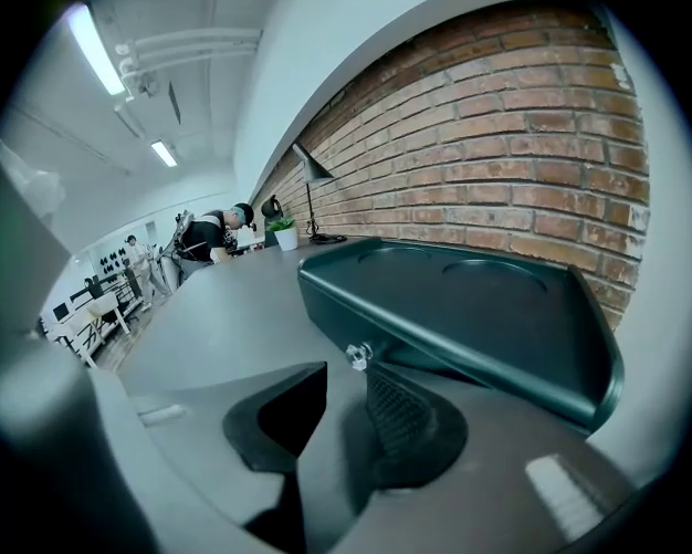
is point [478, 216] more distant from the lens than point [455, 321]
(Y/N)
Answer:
Y
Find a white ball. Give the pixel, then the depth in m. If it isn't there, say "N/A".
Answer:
N/A
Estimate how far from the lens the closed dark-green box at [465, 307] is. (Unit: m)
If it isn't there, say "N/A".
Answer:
0.098
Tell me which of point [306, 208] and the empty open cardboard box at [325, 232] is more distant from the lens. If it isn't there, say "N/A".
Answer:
N/A
